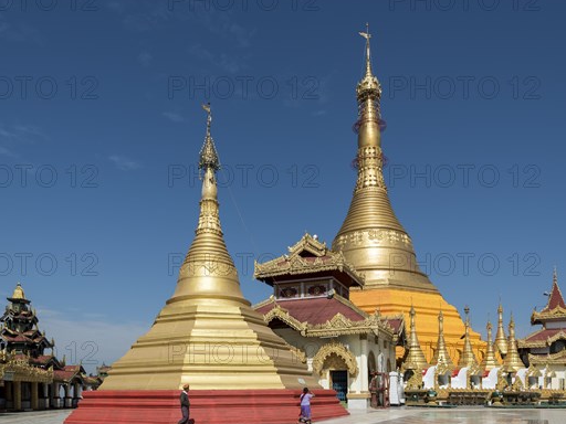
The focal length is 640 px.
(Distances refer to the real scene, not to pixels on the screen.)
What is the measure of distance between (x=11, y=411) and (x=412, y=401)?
26.0m

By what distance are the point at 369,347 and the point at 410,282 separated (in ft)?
69.6

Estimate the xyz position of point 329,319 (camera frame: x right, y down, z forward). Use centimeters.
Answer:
(266, 610, 3619)

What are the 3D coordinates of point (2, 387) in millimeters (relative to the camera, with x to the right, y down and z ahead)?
(-19026, 11900, 43152)

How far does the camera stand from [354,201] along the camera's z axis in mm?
62089

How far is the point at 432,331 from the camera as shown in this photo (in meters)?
52.5

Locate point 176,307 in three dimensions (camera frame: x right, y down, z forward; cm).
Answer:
(-459, 412, 2749)

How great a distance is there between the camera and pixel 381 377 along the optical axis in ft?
121

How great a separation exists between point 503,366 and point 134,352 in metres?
34.2

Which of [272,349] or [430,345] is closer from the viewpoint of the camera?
[272,349]

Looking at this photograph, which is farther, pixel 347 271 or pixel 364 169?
pixel 364 169

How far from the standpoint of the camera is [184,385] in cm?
2169

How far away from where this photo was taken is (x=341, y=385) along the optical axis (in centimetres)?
3672

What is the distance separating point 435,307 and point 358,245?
8516 mm

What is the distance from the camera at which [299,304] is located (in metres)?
40.4

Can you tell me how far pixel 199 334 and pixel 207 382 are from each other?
8.35 feet

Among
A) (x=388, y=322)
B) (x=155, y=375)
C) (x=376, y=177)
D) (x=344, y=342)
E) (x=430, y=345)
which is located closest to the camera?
(x=155, y=375)

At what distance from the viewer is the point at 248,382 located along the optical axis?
23.8 meters

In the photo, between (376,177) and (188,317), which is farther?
(376,177)

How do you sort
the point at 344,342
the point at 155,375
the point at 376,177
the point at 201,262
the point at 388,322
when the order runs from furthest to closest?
the point at 376,177
the point at 388,322
the point at 344,342
the point at 201,262
the point at 155,375

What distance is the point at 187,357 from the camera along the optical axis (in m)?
24.0

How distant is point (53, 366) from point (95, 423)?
93.9ft

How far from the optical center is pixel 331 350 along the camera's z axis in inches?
1412
